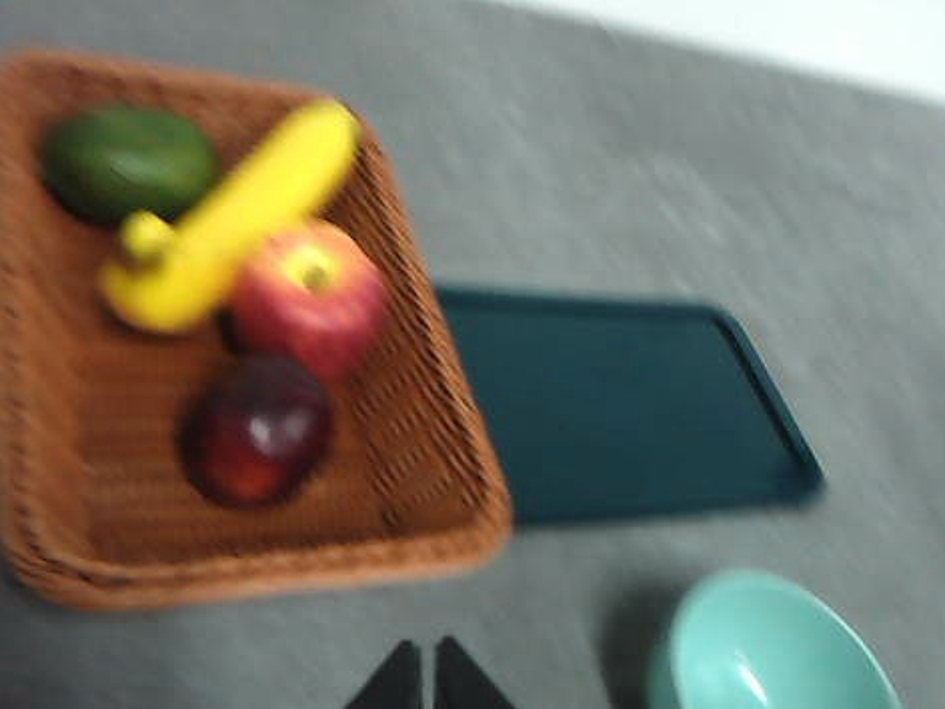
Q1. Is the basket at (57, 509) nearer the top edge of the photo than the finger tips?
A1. Yes.

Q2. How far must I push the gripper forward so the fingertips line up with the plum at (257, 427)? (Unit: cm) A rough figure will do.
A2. Roughly 23 cm ahead of the tips.

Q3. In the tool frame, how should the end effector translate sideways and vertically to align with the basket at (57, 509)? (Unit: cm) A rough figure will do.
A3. Move the gripper 14 cm left and 7 cm down.

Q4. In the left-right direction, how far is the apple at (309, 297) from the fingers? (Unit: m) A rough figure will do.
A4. That's 0.05 m left.

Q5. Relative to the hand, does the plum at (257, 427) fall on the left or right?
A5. left

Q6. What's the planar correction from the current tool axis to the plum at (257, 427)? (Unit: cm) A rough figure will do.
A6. The in-plane displacement from the gripper axis to the plum at (257, 427) amounts to 7 cm left and 4 cm down.

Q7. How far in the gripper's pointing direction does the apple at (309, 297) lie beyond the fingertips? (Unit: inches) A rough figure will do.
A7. Still 11 in.

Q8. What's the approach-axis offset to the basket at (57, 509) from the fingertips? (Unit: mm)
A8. Approximately 197 mm.

